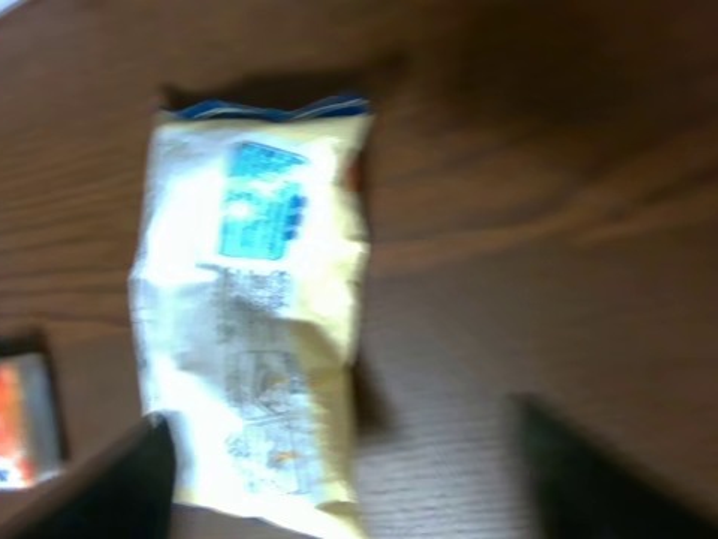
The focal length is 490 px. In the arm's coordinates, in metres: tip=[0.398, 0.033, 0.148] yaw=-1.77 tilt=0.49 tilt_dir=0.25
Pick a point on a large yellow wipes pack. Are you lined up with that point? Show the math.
Large yellow wipes pack: at (253, 253)
Spot straight below the gripper: (403, 338)
Gap right in the picture ≈ -0.063 m
Gap up in the picture ≈ 0.041 m
Picture right, in the arm's axes = (cos(yaw), sin(yaw)) = (cos(-1.77), sin(-1.77)) = (-0.198, -0.980)
Picture up, in the arm's axes = (-sin(yaw), cos(yaw)) = (0.980, -0.198)
Move = gap right × picture right + gap up × picture up = -0.063 × (-0.198, -0.980) + 0.041 × (0.980, -0.198) = (0.053, 0.054) m
Target = tip + move = (0.398, 0.033) + (0.053, 0.054) = (0.451, 0.087) m
Length of the move = √(0.053² + 0.054²) = 0.076 m
Lined up (within 0.02 m)? 0.076 ≥ 0.02, so no
